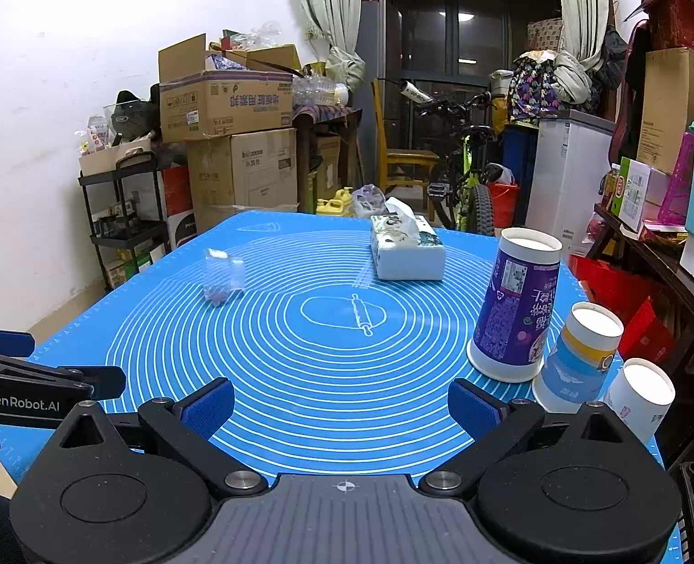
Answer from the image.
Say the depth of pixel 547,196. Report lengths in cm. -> It's about 148.7 cm away.
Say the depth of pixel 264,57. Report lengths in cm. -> It's about 118.4 cm away.
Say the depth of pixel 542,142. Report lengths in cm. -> It's about 156.1 cm away.
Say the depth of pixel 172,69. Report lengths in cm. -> It's about 87.8 cm away.
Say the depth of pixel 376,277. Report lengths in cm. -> It's about 46.2 cm away.
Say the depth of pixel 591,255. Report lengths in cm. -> It's about 105.8 cm away.
